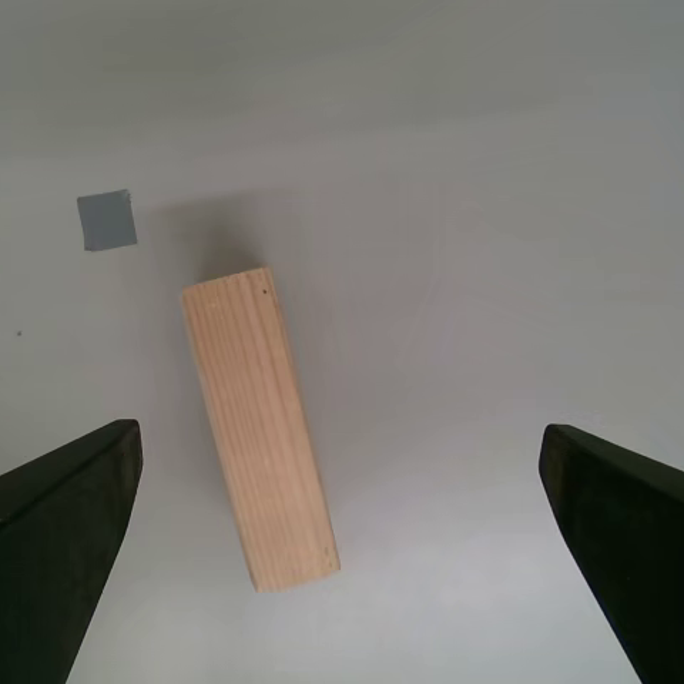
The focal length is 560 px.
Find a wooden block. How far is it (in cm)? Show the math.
Pixel: (232, 314)
Edge pixels: (224, 278), (298, 583)
Apparent size = sqrt((298 - 224)^2 + (583 - 278)^2) = 314 px
True size: about 11.8 cm
Depth = focal length * true size / apparent size = 560 * 11.8 / 314 = 21.0 cm
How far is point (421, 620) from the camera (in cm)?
28.7
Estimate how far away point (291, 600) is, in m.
0.280
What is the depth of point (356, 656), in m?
0.285
